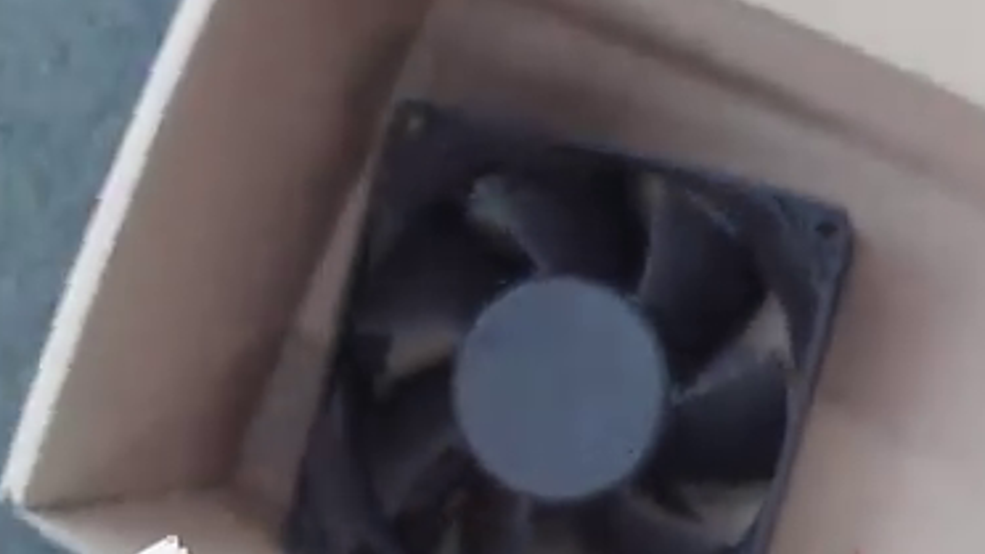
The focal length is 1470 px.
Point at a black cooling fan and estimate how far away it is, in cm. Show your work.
Pixel: (581, 332)
Opposite edges: (338, 343), (791, 455)
Size in the image = sqrt((791 - 338)**2 + (455 - 343)**2) = 467 px
Actual size ~ 9.4 cm
Distance = focal length * actual size / size in the image = 1470 * 9.4 / 467 = 29.6 cm
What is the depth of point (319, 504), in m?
0.292
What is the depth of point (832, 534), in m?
0.298
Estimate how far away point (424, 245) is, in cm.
29.1
